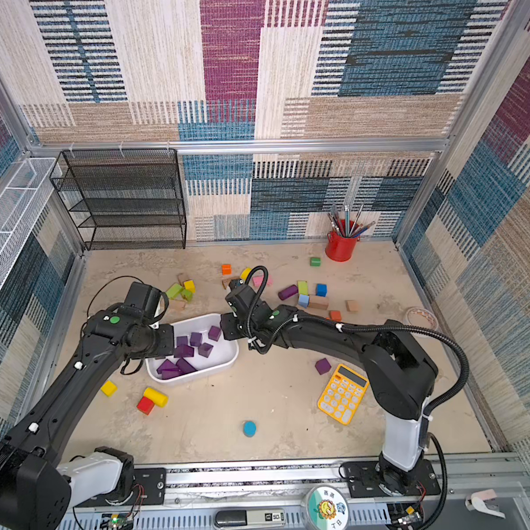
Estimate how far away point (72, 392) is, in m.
0.46
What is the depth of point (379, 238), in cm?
127.1
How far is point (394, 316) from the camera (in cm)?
103.1
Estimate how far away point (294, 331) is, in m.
0.63
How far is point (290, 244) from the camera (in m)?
1.26
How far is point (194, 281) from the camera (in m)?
1.10
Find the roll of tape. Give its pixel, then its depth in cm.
(417, 316), 102.3 cm
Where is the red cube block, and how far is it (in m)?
(145, 405), 0.859 m
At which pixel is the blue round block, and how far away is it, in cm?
(250, 428), 81.3 cm
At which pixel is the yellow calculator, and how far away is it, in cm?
(342, 398), 86.2 cm
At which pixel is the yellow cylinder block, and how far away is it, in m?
(161, 400), 0.855 m
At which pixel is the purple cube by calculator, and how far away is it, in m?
(323, 368), 0.915 m
